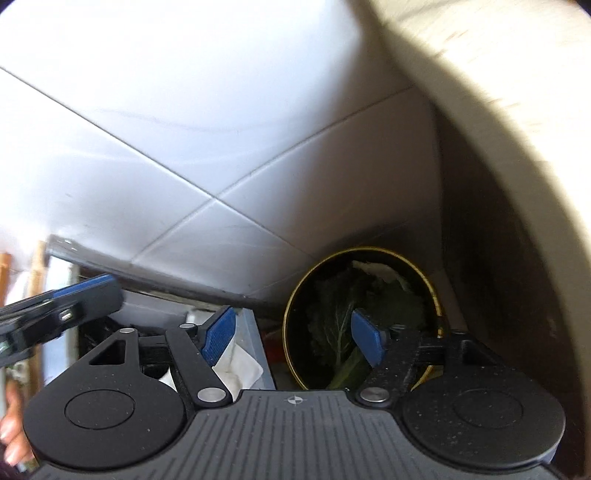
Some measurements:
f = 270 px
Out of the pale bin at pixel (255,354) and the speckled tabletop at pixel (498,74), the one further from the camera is the pale bin.
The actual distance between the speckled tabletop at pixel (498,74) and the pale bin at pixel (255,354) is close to 452 mm.
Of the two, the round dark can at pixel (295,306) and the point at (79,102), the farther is the round dark can at pixel (295,306).
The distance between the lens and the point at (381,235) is 451 mm.
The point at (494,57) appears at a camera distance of 81 mm.
